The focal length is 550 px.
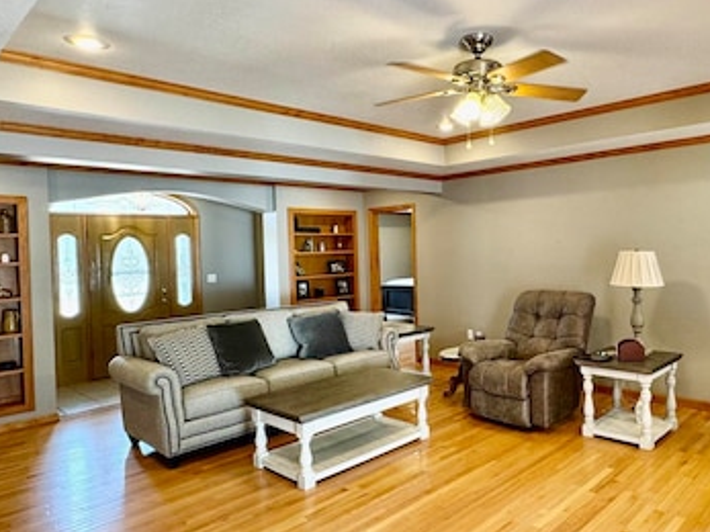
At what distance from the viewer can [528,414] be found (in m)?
4.08

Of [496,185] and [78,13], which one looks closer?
[78,13]

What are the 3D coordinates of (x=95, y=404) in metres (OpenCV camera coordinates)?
(-2.42, 1.34, 6.03)

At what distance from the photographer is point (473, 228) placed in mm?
6115

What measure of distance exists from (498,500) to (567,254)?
2804 millimetres

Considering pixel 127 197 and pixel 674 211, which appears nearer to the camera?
pixel 674 211

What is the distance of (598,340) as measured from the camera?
16.0 feet

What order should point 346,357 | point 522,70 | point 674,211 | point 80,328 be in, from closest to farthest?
point 522,70
point 674,211
point 346,357
point 80,328

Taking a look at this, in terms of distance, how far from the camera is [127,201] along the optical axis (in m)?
7.31

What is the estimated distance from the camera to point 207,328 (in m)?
4.67

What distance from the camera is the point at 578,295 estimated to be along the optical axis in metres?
4.66

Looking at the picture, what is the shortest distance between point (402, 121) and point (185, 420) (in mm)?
2784

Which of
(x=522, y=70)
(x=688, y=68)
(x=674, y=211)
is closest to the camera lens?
(x=522, y=70)

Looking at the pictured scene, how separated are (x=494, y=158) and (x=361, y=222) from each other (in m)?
3.00

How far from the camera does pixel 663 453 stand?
3426mm

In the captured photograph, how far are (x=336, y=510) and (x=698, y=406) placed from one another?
3.14 metres

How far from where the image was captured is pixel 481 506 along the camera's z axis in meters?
3.02

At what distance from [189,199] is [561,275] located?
4.76 m

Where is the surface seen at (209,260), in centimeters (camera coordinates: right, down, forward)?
(-176, -7, 765)

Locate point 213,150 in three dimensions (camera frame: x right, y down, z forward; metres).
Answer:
(-1.10, -0.96, 4.90)

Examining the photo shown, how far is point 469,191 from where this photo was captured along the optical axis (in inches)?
242

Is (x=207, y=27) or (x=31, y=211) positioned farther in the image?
(x=31, y=211)

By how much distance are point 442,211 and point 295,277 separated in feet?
7.22
